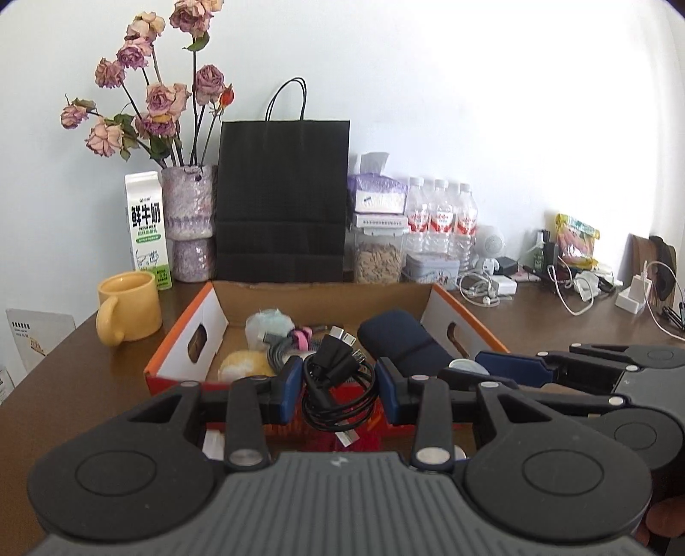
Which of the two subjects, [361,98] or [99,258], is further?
[99,258]

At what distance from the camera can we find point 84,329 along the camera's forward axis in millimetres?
389

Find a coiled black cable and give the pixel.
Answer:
[338,385]

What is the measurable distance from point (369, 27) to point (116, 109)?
2.108 ft

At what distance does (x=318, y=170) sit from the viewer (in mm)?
569

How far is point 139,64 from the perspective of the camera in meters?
0.36

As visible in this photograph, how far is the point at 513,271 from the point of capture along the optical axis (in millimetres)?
738

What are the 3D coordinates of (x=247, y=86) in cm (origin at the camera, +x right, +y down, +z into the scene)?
(-20.7, -44.3, 58.9)

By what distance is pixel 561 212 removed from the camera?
0.76m

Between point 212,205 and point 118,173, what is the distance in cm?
31.9

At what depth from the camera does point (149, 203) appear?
507 mm

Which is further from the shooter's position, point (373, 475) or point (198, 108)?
point (198, 108)

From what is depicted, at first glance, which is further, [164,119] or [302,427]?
[164,119]

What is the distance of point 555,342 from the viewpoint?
43.0 centimetres

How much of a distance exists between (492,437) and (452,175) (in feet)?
2.41

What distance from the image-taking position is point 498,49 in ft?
1.93

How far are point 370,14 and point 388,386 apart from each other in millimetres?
804

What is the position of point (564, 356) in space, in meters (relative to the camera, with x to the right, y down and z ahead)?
(0.145, 0.046, 0.166)
